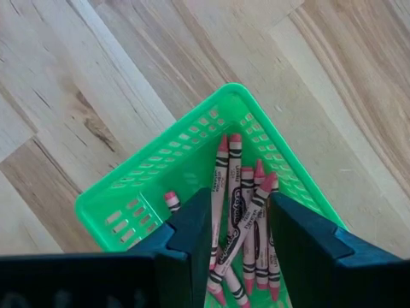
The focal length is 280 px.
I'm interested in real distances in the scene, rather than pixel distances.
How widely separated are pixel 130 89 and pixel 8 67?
94 mm

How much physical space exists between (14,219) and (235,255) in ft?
0.570

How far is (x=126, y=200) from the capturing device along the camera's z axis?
0.620 ft

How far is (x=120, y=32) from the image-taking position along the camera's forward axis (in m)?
0.201

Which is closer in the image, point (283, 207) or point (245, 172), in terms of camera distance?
point (283, 207)

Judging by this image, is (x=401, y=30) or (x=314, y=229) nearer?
(x=314, y=229)

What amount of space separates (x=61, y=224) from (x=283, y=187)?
17.0 cm

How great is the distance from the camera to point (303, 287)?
0.239 feet

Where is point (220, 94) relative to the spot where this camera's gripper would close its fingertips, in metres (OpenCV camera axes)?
(-0.010, -0.049, 0.032)

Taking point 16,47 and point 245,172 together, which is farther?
point 16,47

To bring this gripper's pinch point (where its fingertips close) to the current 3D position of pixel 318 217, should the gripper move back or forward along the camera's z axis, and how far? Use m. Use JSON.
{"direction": "back", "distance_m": 0.029}

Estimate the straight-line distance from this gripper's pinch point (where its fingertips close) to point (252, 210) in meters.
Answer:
0.083

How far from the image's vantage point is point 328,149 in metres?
0.191

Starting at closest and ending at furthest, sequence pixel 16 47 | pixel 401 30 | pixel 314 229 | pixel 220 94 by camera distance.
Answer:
pixel 314 229 → pixel 220 94 → pixel 401 30 → pixel 16 47

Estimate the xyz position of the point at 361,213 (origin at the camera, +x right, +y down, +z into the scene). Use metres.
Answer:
(0.113, 0.043, 0.191)

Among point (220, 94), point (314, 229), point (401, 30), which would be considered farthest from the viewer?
point (401, 30)

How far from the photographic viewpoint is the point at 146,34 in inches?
7.84

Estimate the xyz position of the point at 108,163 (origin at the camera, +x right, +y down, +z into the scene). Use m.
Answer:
(-0.071, 0.007, 0.210)

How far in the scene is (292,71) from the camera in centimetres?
18.9

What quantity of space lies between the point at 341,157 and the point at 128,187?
147mm

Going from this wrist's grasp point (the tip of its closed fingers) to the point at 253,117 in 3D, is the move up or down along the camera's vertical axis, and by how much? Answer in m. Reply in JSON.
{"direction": "up", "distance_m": 0.038}

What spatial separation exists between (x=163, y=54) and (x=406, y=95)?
17.1 cm

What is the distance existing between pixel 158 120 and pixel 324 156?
121 mm

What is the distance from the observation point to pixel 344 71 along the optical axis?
185 millimetres

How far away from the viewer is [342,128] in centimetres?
18.9

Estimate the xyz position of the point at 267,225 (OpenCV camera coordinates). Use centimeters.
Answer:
(4.3, 5.0, 19.1)

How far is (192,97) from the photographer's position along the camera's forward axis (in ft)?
0.654
